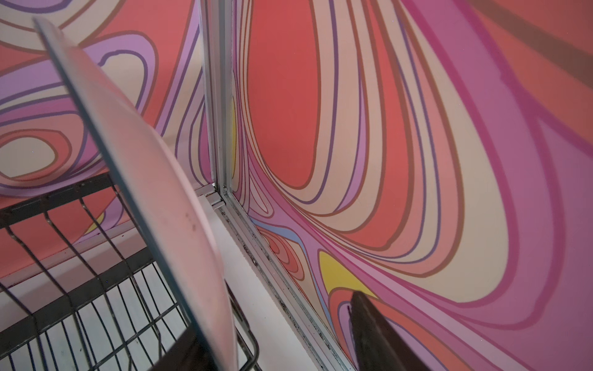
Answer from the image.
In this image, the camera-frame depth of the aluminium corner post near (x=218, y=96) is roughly 362mm.
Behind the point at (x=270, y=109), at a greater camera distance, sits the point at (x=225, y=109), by 88mm.
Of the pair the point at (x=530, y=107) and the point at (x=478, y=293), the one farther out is the point at (x=478, y=293).
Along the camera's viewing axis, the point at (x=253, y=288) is 396mm out.
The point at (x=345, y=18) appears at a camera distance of 168mm.
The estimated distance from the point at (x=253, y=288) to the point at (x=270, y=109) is 305mm.
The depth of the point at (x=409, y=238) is 194mm.
